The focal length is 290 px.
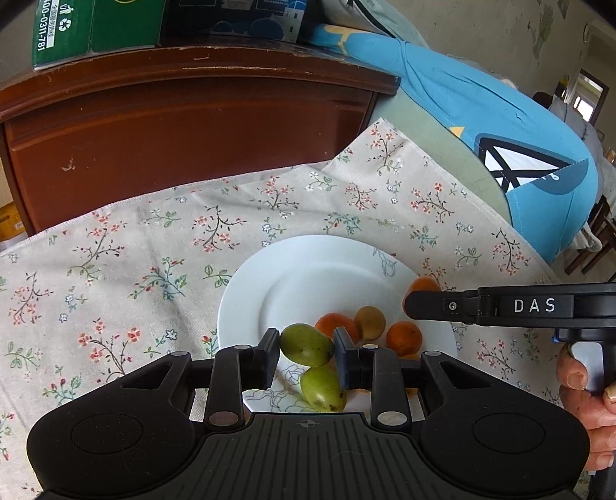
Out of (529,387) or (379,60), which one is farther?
(379,60)

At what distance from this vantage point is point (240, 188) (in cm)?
33.1

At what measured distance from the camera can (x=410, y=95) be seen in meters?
0.327

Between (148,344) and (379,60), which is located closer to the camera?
(148,344)

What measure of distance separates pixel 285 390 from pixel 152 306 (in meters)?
0.122

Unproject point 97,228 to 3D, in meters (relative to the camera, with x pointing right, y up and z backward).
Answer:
(-0.212, 0.037, -0.229)

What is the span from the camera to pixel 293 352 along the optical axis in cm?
14.8

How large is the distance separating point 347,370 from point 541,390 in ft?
0.983

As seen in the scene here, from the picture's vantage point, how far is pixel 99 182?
0.724ft

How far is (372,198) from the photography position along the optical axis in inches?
15.05

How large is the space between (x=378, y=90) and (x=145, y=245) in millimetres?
334

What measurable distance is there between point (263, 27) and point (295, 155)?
26.3 centimetres

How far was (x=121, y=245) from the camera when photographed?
0.756 feet

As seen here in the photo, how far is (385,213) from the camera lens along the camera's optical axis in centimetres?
37.2

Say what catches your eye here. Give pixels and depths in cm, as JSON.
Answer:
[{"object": "small brown fruit", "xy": [369, 323], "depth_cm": 21.8}, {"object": "green fruit", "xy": [307, 345], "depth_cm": 14.7}, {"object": "brown wooden cabinet", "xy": [184, 127], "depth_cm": 24.0}, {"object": "white plate", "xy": [308, 277], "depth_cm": 26.1}, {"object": "blue cushion", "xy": [501, 127], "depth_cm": 24.4}, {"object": "floral cloth", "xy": [114, 269], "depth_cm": 21.3}]

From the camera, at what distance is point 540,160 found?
8.65 inches

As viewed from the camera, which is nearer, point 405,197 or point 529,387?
point 529,387

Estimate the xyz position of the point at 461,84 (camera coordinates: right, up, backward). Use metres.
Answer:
(0.185, 0.220, -0.262)
